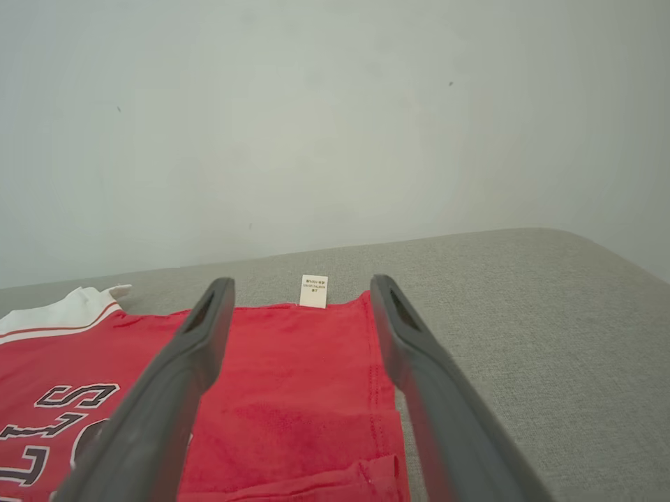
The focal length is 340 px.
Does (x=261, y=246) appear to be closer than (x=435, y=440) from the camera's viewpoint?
No

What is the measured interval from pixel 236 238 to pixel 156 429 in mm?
634

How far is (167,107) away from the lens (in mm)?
573

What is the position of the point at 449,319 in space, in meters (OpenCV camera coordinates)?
(0.102, 0.061, 0.312)

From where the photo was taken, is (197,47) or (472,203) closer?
(197,47)

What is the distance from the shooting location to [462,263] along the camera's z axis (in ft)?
1.349

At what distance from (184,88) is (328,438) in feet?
1.913

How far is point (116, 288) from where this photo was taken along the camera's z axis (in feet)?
1.269

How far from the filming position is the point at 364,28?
1.770 feet

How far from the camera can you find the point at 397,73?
0.566m

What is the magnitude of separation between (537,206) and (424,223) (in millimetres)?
210

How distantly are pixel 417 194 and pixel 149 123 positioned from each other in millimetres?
499

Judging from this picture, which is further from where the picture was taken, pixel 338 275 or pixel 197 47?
pixel 197 47

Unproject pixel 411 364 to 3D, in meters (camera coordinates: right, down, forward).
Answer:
(0.018, 0.026, 0.081)

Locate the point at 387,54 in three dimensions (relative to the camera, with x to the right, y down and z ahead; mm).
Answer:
(85, -318, 555)

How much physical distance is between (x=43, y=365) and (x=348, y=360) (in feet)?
0.929

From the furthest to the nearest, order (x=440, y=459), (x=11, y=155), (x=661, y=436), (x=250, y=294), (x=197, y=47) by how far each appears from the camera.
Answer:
(x=11, y=155) > (x=197, y=47) > (x=250, y=294) > (x=661, y=436) > (x=440, y=459)

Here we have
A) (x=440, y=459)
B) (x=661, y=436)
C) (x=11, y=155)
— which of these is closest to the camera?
(x=440, y=459)

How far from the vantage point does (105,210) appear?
640 mm

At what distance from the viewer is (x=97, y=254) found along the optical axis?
2.215 ft

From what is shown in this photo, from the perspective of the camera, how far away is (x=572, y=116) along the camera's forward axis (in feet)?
1.959

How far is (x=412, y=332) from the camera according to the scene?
3.45 inches

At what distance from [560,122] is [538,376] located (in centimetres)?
52.6
